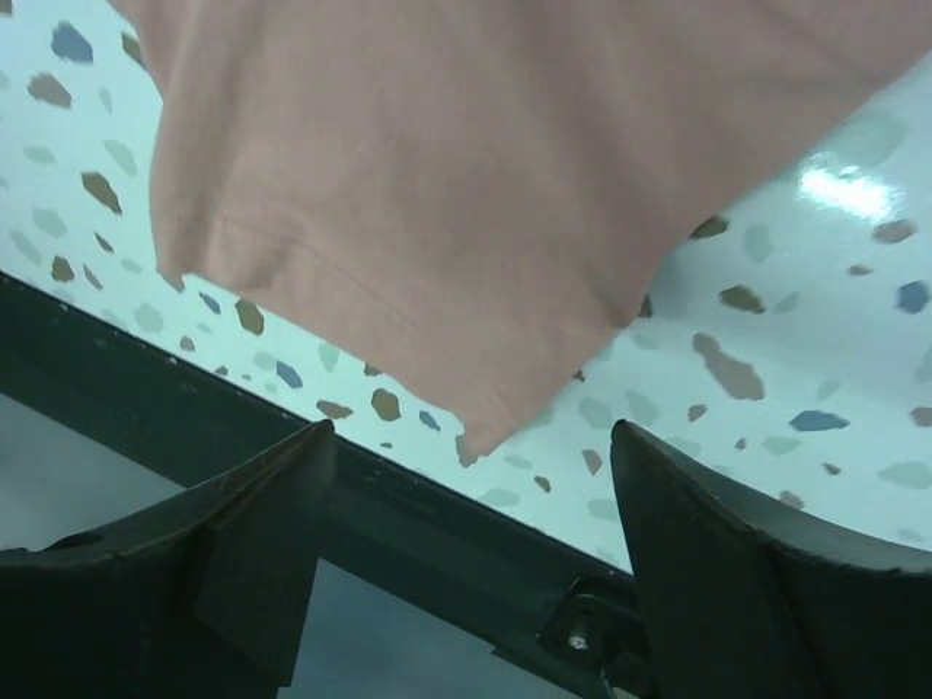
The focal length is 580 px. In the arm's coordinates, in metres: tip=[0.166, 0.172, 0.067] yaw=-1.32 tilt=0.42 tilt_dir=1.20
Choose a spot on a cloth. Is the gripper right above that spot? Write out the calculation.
Cloth: pixel (455, 185)
Spot straight below the gripper: (535, 309)
Error right in the image ≈ -0.028 m
Error up in the image ≈ 0.040 m
Image right, in the arm's axes = (cos(yaw), sin(yaw)) = (cos(-1.32), sin(-1.32)) = (0.248, -0.969)
Image up, in the arm's axes = (-sin(yaw), cos(yaw)) = (0.969, 0.248)
Move = error right × image right + error up × image up = -0.028 × (0.248, -0.969) + 0.040 × (0.969, 0.248) = (0.032, 0.037) m
Goal = tip + move = (0.166, 0.172) + (0.032, 0.037) = (0.198, 0.209) m
Distance to move = √(0.032² + 0.037²) = 0.049 m
Lined up (within 0.02 m)? 0.049 ≥ 0.02, so no
